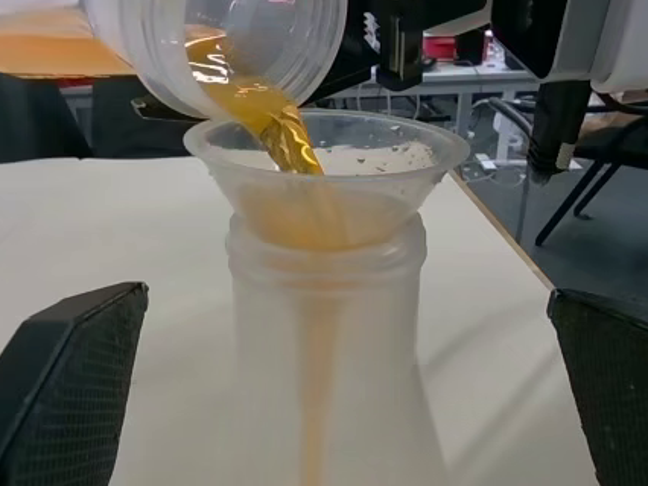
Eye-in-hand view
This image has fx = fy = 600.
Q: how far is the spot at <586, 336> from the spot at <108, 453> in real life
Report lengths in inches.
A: About 2.8 in.
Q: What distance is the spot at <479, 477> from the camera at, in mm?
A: About 218 mm.
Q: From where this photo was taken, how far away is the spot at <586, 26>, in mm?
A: About 134 mm.
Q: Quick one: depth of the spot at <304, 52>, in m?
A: About 0.136 m.
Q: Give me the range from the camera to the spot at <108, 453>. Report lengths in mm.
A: About 79 mm.
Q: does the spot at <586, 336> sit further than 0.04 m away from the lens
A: Yep.
